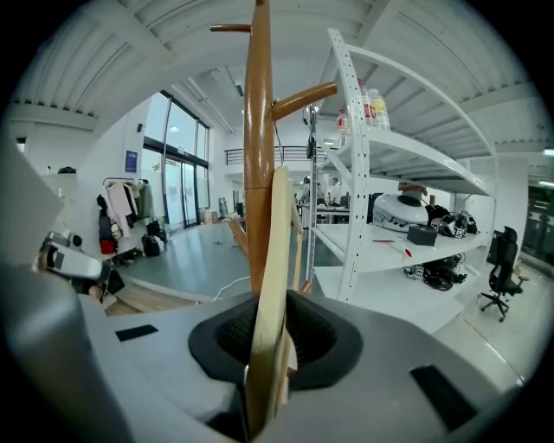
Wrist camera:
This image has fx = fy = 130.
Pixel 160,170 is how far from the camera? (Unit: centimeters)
267.6 centimeters

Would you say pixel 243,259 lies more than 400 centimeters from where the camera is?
no

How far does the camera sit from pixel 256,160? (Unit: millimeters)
110 millimeters

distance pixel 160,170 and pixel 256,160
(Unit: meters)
4.301 meters

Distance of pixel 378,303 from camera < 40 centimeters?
no

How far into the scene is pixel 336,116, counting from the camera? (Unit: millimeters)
743 millimeters

